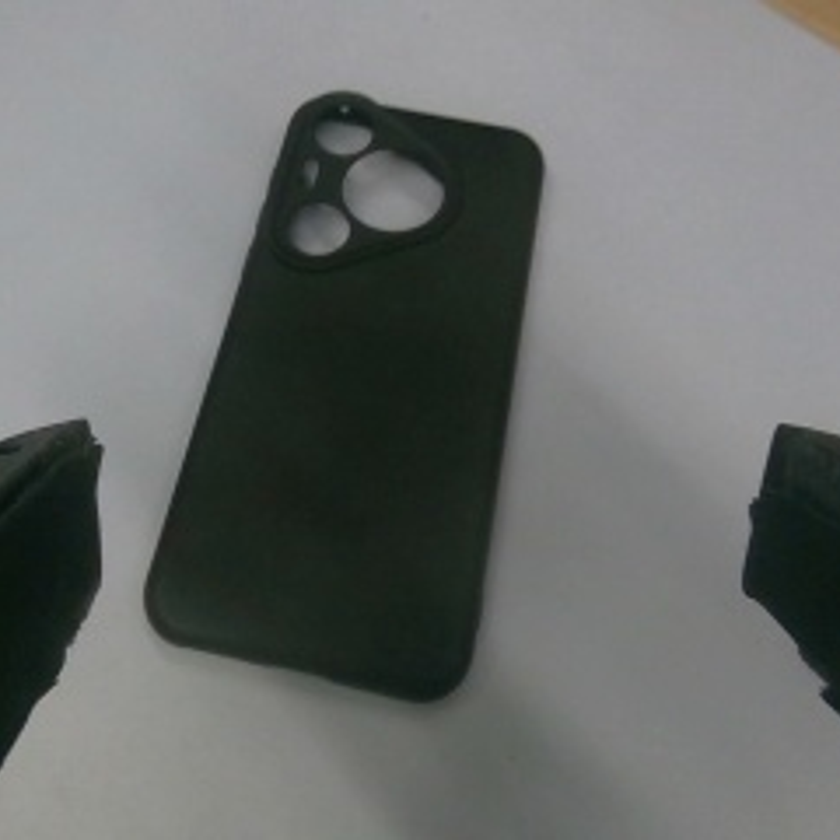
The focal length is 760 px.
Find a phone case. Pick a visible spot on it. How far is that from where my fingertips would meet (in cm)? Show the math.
Where the fingertips would meet: pixel (405, 463), depth ≈ 11.2 cm
Phone case: pixel (348, 376), depth ≈ 19.5 cm
Forward = object depth − fingertip depth = 19.5 − 11.2 = 8.3 cm
Right of the fingertips ≈ -0.8 cm
Down from the fingertips ≈ -1.7 cm
Distance = √(forward² + right² + down²) = √(8.3² + (-0.8)² + (-1.7)²) = 8.5 cm
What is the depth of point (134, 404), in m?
0.20
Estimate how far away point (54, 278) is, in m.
0.22
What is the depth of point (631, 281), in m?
0.22
